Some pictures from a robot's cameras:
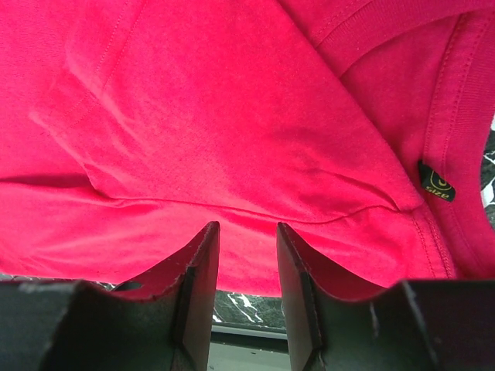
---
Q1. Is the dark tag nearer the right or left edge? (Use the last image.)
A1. right

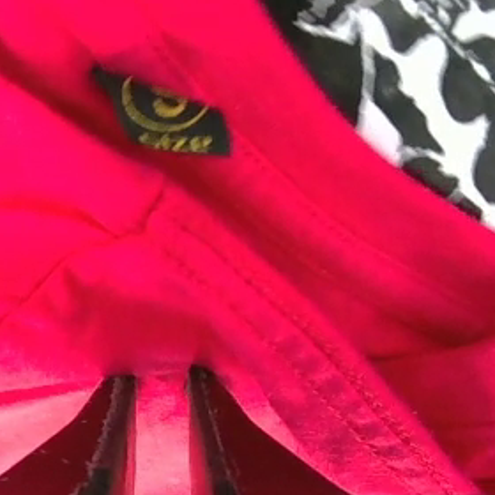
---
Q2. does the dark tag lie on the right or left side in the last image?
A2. left

